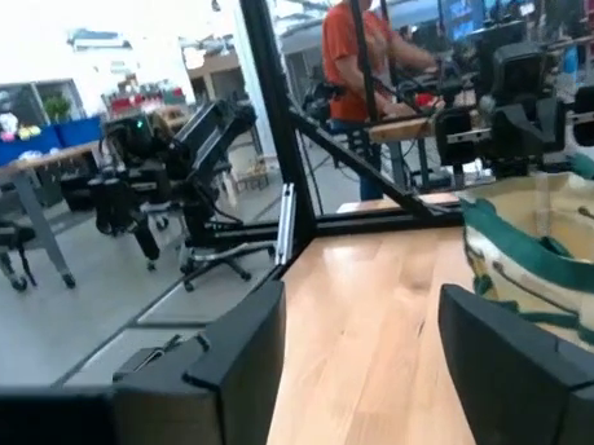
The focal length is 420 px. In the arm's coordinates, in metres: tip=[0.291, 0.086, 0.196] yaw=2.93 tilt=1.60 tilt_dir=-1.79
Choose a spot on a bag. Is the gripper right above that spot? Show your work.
Bag: pixel (541, 264)
Where the gripper would land: below the image
Offset right in the image ≈ 0.110 m
Offset up in the image ≈ 0.147 m
Image right, in the arm's axes = (cos(yaw), sin(yaw)) = (cos(2.93), sin(2.93)) = (-0.978, 0.210)
Image up, in the arm's axes = (-sin(yaw), cos(yaw)) = (-0.210, -0.978)
Move = offset right · image right + offset up · image up = 0.110 · (-0.978, 0.210) + 0.147 · (-0.210, -0.978) = (-0.138, -0.121) m
New position = tip + move = (0.291, 0.086) + (-0.138, -0.121) = (0.153, -0.035) m
Distance to move = √((-0.138)² + (-0.121)²) = 0.184 m
Lined up (within 0.02 m)? 0.184 ≥ 0.02, so no
